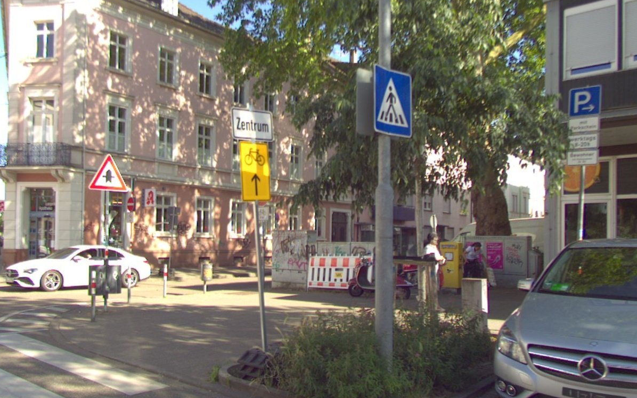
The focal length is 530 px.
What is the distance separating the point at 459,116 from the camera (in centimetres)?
739

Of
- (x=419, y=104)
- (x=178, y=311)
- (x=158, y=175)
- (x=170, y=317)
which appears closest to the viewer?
(x=419, y=104)

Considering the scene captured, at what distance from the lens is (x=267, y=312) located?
11.8 meters

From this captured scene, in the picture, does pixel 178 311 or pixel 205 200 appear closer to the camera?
pixel 178 311

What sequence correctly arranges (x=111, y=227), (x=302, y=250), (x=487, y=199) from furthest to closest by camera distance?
(x=111, y=227) → (x=302, y=250) → (x=487, y=199)

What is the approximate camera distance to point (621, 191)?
39.2 feet

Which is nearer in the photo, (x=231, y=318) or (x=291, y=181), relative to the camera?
(x=231, y=318)

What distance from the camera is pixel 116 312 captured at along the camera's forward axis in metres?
11.3

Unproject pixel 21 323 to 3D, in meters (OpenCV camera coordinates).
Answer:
(-5.68, 2.31, 9.51)

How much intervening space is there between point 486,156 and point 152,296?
12253 mm

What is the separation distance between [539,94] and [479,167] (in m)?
1.66

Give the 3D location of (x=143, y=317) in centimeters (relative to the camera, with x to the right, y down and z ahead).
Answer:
(-366, 241, 1066)

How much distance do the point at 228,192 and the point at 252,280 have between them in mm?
5204

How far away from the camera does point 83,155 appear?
2163 cm

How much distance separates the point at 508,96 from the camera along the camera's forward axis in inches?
280

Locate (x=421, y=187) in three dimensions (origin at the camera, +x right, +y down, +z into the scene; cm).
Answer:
(141, -15, 761)

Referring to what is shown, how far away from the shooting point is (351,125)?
7.05 meters

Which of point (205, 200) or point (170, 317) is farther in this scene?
point (205, 200)

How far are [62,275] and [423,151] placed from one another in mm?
13272

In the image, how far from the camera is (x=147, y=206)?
23.9 m

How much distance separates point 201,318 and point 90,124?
14750mm

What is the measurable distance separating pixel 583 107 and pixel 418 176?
9.77ft

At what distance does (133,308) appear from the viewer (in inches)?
491
